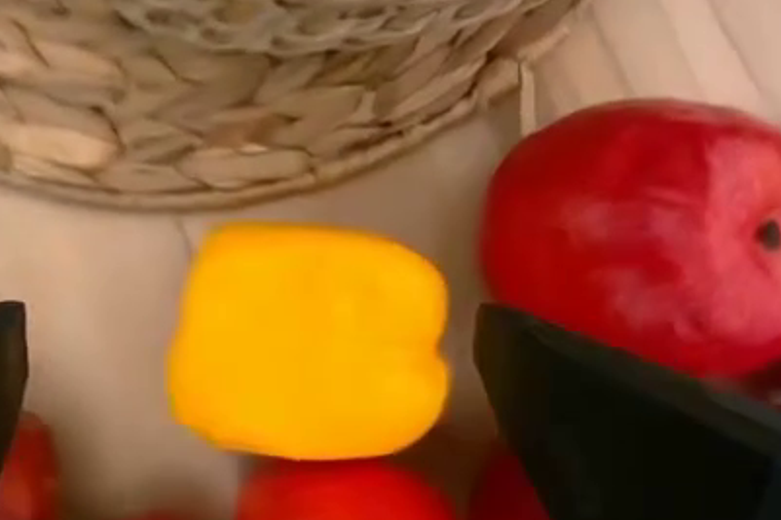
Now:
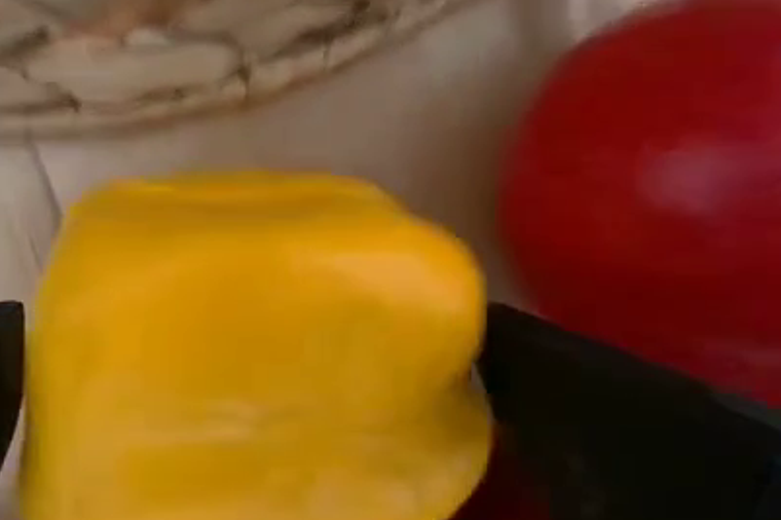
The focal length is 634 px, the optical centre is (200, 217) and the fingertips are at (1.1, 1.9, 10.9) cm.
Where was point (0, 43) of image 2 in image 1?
[166, 152]
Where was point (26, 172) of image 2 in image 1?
[174, 233]
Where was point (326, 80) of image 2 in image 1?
[366, 174]
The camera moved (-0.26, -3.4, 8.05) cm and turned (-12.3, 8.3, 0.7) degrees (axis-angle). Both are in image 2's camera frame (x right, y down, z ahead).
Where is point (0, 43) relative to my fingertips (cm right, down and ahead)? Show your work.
In image 1: (166, 152)
Lens distortion: small
Corrected for the turn = (166, 152) rotated by (12.3, -8.3, -0.7) degrees = (67, 7)
Shift in x = 67 - 0 = 67 px
Pixels from centre = 67 - 200 = -133 px
Depth = (focal length × move right - pixels from centre × move ahead) / shift = (634 × (-0.26) - (-133) × 8.05) / 67 = (-164.84 - (-1070.65)) / 67 = 905.81 / 67 = 13.5 cm
Right of the camera = (x - centre x) × depth / focal length = (0 - 200) × 13.5 / 634 = -4.3 cm
Down from the camera = (y - centre y) × depth / focal length = (43 - 217) × 13.5 / 634 = -3.7 cm
Offset = (right, down, depth) - fingertips = (-4.3, -3.7, 13.5) - (1.1, 1.9, 10.9) = (-5.4, -5.6, 2.6) cm
Between the fingers? no
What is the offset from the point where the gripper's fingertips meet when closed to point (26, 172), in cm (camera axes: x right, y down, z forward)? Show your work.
In image 1: (174, 233)
Lens distortion: small
Corrected for the turn = (174, 233) rotated by (12.3, -8.3, -0.7) degrees = (78, 95)
Shift in y = 95 - 172 = -77 px
Pixels from centre = 95 - 217 = -122 px
Depth = (focal length × move down - pixels from centre × move ahead) / shift = (634 × (-3.4) - (-122) × 8.05) / (-77) = (-2155.6 - (-982.1)) / (-77) = -1173.5 / (-77) = 15.2 cm
Right of the camera = (x - centre x) × depth / focal length = (26 - 200) × 15.2 / 634 = -4.2 cm
Down from the camera = (y - centre y) × depth / focal length = (172 - 217) × 15.2 / 634 = -1.1 cm
Offset = (right, down, depth) - fingertips = (-4.2, -1.1, 15.2) - (1.1, 1.9, 10.9) = (-5.3, -3.0, 4.3) cm
Between the fingers? no
